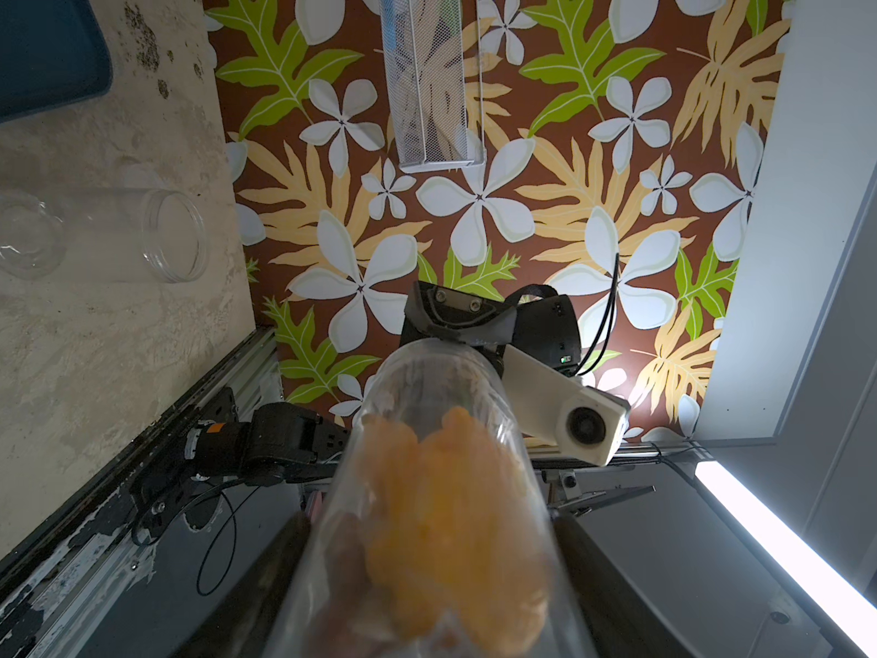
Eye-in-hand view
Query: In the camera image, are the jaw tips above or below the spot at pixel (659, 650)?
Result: In the camera image, the jaw tips are above the spot at pixel (659, 650).
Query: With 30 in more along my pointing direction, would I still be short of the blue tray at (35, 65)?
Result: No.
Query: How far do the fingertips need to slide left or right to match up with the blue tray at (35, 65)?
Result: 11.9 in to the left, approximately.
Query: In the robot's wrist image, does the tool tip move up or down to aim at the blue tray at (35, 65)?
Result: Go up.
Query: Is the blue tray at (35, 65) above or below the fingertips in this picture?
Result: In the picture, the blue tray at (35, 65) is above the fingertips.
